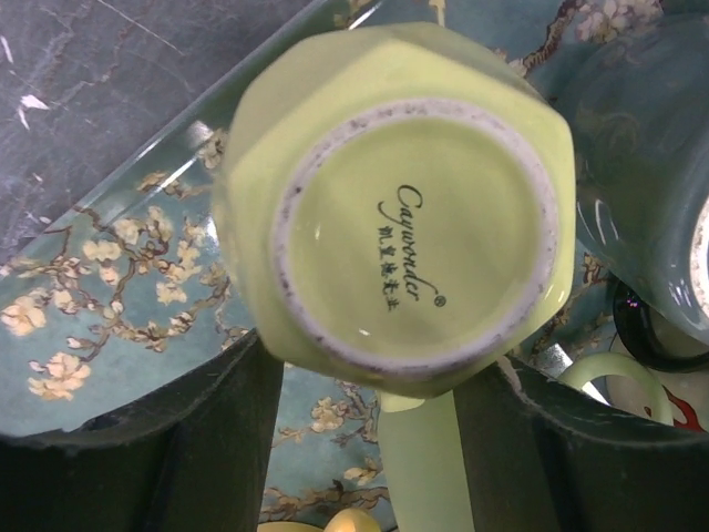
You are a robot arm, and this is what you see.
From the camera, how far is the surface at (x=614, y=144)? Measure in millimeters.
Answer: around 135 mm
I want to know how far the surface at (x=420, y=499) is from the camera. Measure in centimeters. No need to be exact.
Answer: around 16 cm
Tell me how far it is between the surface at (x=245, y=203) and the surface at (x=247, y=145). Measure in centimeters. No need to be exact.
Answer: around 1 cm
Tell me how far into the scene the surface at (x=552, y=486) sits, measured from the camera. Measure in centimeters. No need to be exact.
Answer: around 6 cm
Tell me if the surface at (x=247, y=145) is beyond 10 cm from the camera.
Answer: no
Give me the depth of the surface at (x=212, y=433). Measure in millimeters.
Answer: around 82 mm
